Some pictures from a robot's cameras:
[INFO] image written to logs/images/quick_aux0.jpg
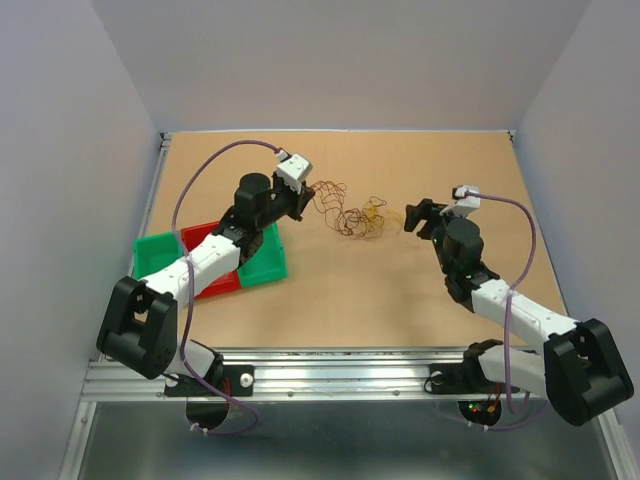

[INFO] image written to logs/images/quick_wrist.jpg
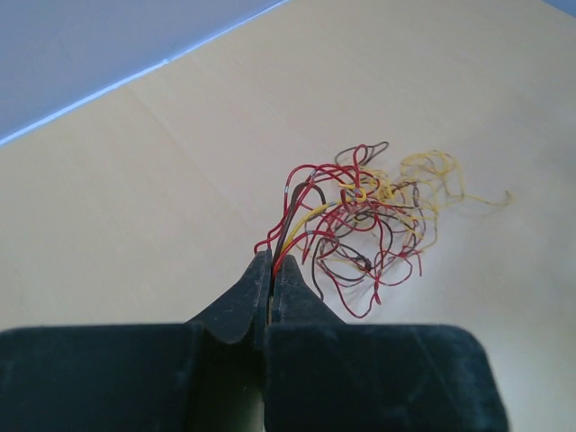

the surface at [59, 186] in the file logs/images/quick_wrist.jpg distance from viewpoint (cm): 39.5
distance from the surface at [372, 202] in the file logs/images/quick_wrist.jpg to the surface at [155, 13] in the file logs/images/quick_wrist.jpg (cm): 36.0
